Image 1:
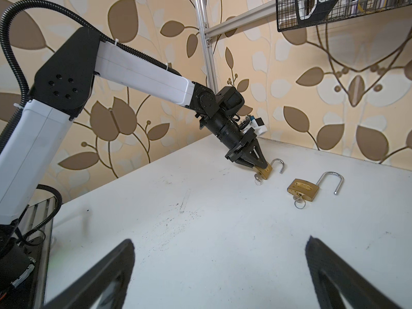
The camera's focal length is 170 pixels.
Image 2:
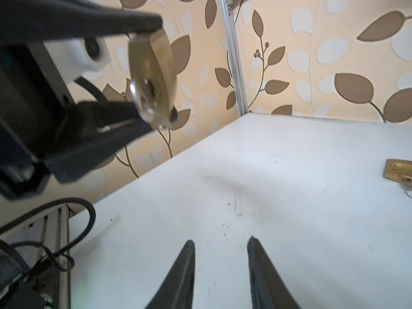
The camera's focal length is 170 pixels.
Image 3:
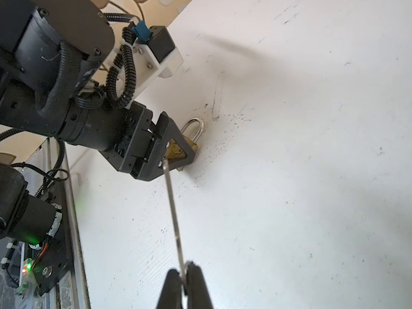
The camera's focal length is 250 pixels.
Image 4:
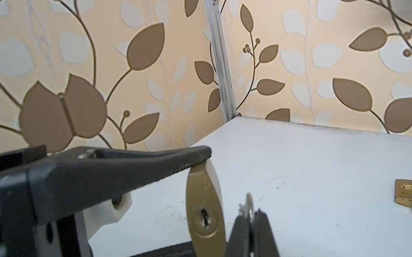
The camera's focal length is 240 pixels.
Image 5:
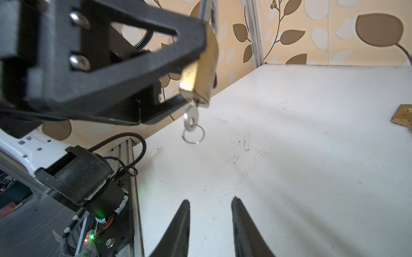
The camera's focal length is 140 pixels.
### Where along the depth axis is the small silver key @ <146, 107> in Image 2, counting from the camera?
approximately 3.9 inches

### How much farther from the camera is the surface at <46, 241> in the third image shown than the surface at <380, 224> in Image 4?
2.3 inches

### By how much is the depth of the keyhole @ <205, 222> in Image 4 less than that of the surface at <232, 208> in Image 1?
10.8 inches

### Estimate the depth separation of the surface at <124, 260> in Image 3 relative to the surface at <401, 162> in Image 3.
approximately 3.8 inches

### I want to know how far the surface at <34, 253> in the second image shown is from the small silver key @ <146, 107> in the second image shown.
approximately 18.3 inches

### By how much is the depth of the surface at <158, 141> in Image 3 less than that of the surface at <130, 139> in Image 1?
18.8 inches

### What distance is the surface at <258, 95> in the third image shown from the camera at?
approximately 12.9 inches

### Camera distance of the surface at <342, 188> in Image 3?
approximately 9.0 inches

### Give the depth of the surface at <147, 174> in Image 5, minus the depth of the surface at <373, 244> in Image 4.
3.5 inches

